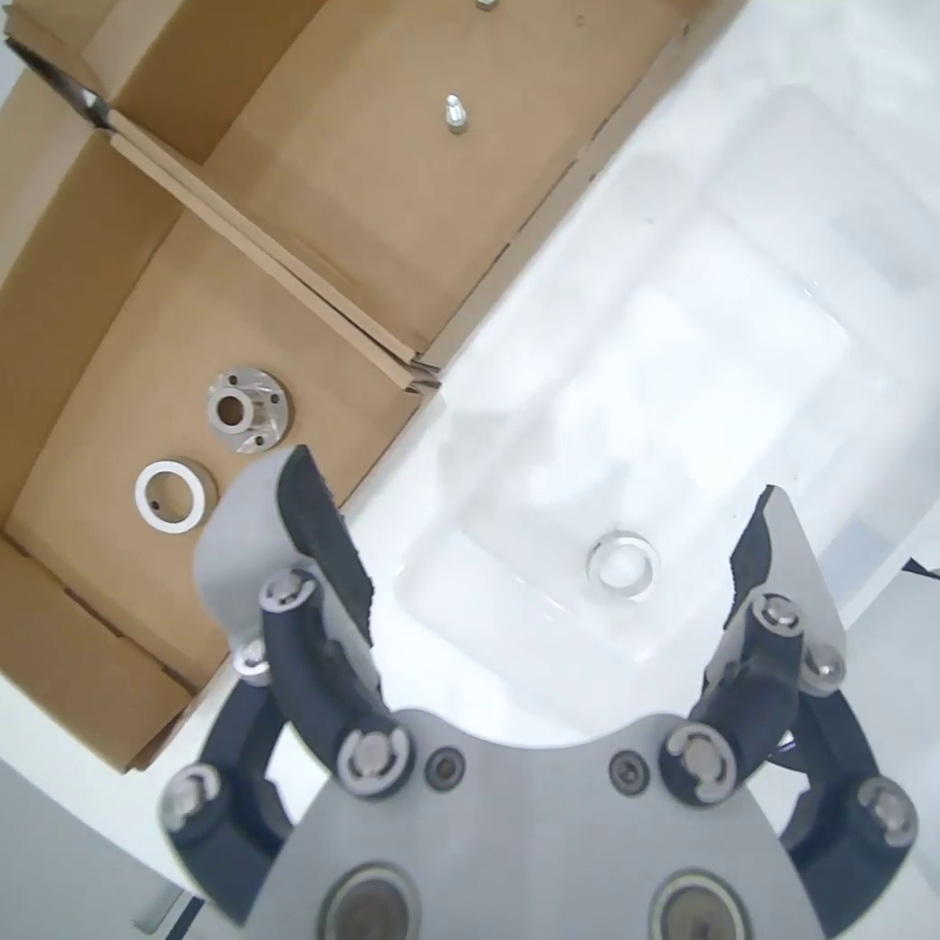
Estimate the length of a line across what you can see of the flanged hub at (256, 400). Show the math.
Actual span ≈ 4.9 cm
Edges: (221, 437), (277, 380)
Span in the image = √((277 − 221)² + (437 − 380)²) = 80 px
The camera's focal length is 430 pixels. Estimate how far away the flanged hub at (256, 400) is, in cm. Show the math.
Depth = focal length × actual span / span in the image = 430 × 4.9 / 80 = 26.3 cm
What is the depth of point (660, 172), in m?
0.268
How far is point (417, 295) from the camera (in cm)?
27.6
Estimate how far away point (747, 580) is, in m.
0.098
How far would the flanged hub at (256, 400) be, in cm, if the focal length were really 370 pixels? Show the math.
Depth = focal length × actual span / span in the image = 370 × 4.9 / 80 = 22.7 cm
